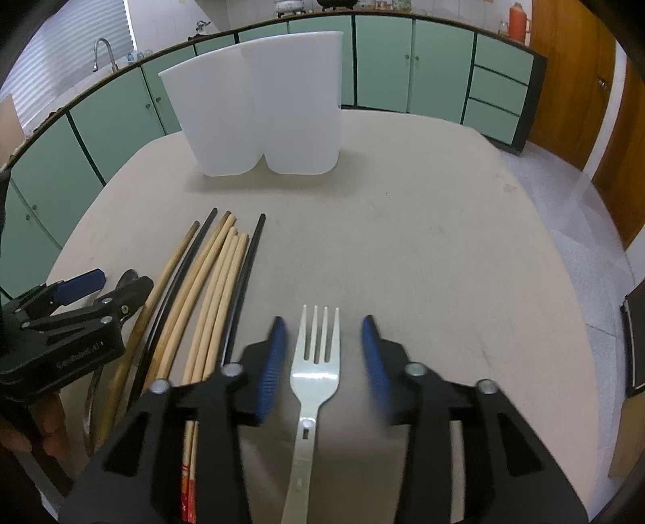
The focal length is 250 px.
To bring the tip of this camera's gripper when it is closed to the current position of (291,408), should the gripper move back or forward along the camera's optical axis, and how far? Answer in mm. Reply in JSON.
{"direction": "back", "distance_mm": 27}

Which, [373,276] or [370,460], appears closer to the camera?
[370,460]

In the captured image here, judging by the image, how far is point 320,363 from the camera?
0.113 meters

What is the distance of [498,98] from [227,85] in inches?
63.24

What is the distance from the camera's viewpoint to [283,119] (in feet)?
0.540

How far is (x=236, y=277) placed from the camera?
14.6cm

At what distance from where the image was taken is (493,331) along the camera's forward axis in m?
0.114

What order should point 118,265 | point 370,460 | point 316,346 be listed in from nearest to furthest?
point 370,460
point 316,346
point 118,265

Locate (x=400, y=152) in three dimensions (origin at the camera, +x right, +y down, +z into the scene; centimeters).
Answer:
(7.5, -11.0, 22.0)

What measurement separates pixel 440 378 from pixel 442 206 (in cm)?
14.0

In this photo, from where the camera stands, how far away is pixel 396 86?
47.82 inches

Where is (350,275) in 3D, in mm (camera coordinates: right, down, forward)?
(15, 6, 143)

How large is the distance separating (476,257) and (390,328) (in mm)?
81

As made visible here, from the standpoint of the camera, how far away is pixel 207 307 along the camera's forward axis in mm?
133

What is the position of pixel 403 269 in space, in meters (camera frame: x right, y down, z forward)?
(0.047, 0.003, 0.143)

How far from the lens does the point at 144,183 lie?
237 mm

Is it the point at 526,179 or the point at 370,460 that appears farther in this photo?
the point at 526,179

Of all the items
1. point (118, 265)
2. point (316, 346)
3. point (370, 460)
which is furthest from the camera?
point (118, 265)

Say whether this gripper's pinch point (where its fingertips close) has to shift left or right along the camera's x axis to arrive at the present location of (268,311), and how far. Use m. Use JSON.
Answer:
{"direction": "left", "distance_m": 0.032}

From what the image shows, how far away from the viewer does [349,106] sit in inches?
57.76

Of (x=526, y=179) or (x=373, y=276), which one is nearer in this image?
(x=373, y=276)

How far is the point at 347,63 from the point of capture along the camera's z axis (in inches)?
47.13

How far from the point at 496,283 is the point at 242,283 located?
158mm

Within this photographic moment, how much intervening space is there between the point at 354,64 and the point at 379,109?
36.4 centimetres

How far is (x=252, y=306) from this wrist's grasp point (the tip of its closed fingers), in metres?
0.044

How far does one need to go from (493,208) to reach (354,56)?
1.587m

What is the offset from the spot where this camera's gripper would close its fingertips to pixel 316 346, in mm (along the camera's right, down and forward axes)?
(-5, 5, -9)
